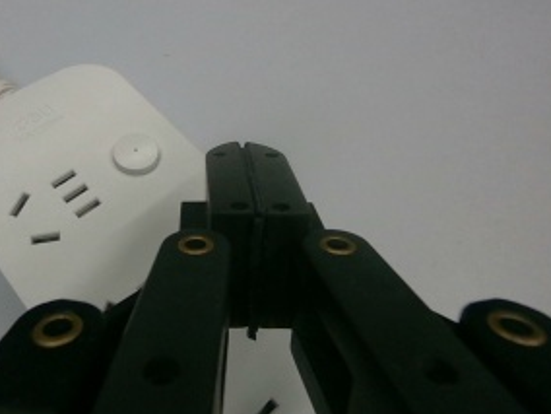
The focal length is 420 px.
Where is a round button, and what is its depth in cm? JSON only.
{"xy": [136, 146], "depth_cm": 13.3}
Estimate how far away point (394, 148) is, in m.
0.185
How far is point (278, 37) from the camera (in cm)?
21.7
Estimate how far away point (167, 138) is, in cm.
13.8
